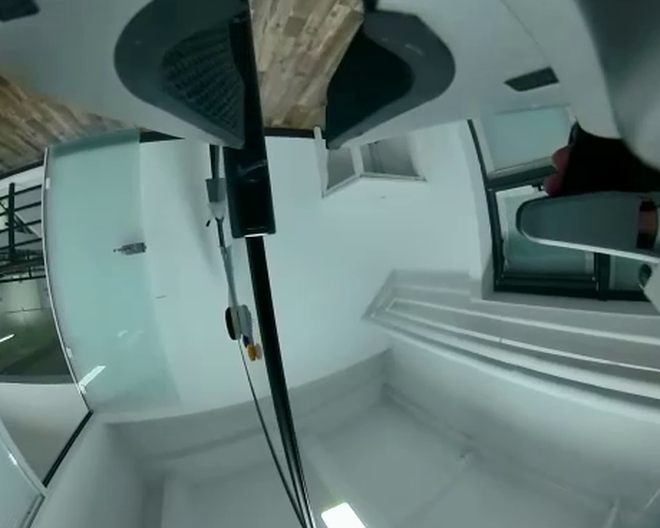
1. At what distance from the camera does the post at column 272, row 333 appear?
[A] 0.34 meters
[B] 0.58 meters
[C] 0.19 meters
[C]
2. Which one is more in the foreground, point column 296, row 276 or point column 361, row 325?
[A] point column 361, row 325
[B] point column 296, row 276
[B]
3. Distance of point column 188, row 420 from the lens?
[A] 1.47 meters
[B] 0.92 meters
[A]
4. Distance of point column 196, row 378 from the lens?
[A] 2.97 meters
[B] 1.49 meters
[B]
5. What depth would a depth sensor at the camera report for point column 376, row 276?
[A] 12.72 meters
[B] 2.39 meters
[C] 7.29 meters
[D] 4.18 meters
[B]
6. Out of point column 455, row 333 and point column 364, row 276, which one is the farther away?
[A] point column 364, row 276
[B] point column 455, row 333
[A]
